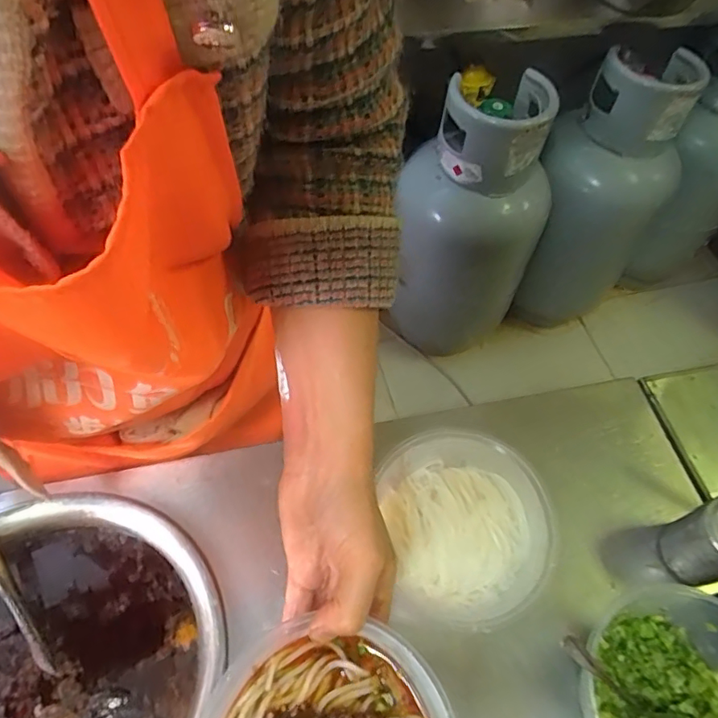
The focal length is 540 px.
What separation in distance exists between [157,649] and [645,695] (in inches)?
14.87

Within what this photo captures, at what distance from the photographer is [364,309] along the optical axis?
0.33 m

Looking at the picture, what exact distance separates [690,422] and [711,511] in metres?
0.15

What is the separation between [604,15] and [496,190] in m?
0.42

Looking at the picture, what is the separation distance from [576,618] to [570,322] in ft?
4.15

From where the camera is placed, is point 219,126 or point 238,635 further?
point 238,635

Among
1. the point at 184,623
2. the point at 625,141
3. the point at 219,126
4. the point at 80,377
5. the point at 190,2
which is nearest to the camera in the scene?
the point at 190,2

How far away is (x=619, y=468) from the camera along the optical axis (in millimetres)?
493

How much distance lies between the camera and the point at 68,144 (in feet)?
0.66

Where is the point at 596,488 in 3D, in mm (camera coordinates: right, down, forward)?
(216, 118, 482)

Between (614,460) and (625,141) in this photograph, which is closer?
(614,460)

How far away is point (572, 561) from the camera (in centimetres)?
45.8

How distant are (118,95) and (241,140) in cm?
7.2

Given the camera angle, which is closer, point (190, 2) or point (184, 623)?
point (190, 2)

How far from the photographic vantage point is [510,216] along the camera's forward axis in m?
1.11

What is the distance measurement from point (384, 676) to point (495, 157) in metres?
0.91

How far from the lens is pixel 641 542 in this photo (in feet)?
1.52

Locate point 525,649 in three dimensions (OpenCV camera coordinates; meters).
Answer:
(0.134, 0.233, 0.429)

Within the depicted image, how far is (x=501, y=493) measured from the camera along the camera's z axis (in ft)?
1.41

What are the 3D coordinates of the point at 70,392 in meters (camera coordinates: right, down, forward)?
(-0.183, 0.021, 0.348)

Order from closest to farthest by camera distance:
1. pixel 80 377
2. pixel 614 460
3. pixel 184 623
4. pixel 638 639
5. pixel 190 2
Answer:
pixel 190 2
pixel 80 377
pixel 638 639
pixel 184 623
pixel 614 460

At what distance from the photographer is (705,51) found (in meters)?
1.07

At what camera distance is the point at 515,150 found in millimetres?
968
